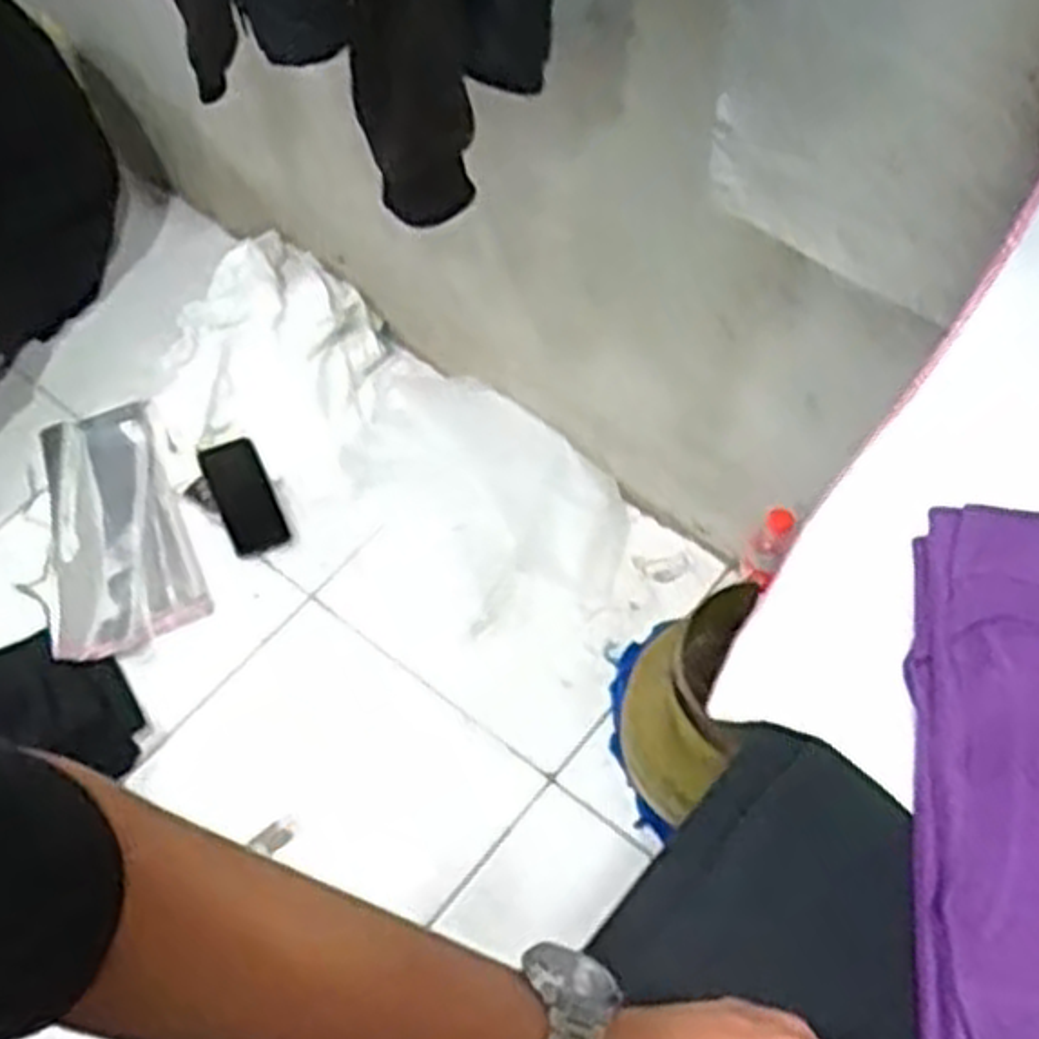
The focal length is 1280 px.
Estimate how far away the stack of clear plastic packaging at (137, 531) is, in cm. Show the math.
Opposite edges: (76, 419), (139, 650)
Physical size ≈ 31.8 cm
Size in the image = √((139 − 76)² + (650 − 419)²) = 239 px
Distance from the camera = focal length × physical size ÷ size in the image = 1280 × 31.8 ÷ 239 = 170.3 cm
